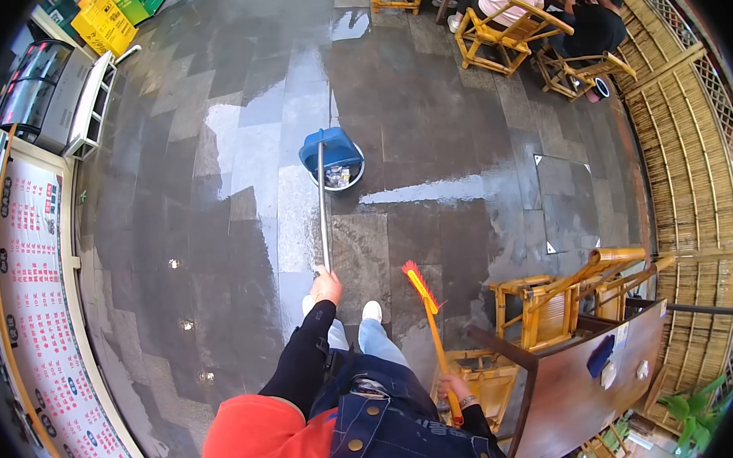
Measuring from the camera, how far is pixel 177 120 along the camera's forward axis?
4.508 ft

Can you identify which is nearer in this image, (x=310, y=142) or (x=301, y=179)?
(x=310, y=142)

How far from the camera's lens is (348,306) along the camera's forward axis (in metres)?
1.358

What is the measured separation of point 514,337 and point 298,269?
50.74 inches

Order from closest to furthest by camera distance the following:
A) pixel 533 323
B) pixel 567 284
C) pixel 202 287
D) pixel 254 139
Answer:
pixel 567 284 < pixel 533 323 < pixel 202 287 < pixel 254 139

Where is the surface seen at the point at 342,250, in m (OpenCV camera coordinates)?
(-0.128, 0.116, 1.382)

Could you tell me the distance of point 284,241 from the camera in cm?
137.0

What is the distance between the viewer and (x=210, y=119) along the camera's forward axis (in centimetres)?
141.8

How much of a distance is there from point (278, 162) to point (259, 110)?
413 mm

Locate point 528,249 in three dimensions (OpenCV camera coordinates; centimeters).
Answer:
(105.4, 12.5, 147.2)

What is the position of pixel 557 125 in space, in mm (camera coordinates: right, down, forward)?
(1582, -874, 1620)

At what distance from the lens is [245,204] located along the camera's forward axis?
1369mm

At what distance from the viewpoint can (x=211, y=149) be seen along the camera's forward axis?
1.392m

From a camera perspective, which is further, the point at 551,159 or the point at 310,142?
the point at 551,159

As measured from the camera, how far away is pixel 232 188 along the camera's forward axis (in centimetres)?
136.6

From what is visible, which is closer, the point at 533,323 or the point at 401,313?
the point at 533,323

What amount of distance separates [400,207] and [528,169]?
3.224 feet

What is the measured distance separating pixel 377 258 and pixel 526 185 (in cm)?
112.5

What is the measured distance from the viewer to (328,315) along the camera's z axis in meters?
0.569

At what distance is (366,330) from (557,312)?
3.455ft

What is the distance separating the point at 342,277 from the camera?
1.376 meters

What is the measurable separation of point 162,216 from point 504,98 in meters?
2.497

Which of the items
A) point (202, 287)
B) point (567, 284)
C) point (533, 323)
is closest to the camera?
point (567, 284)
